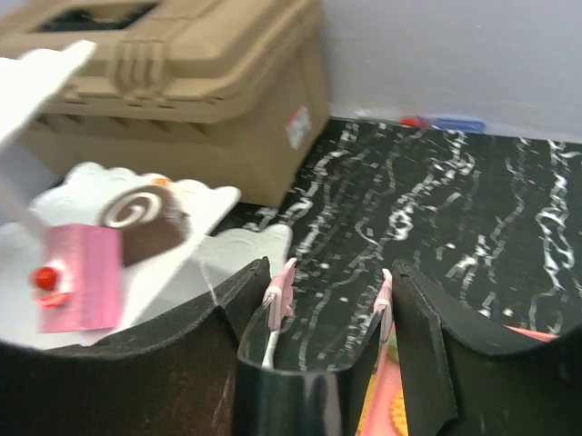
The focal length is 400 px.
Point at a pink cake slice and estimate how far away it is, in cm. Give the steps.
Pixel: (84, 253)
Opposite edges: (80, 224), (80, 330)
Size in the image = 330 - 224 = 106 px
Physical size ≈ 6.5 cm
Depth = focal length * physical size / size in the image = 400 * 6.5 / 106 = 24.5 cm
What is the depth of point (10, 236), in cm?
32.3
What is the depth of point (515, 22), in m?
0.440
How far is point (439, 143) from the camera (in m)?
0.530
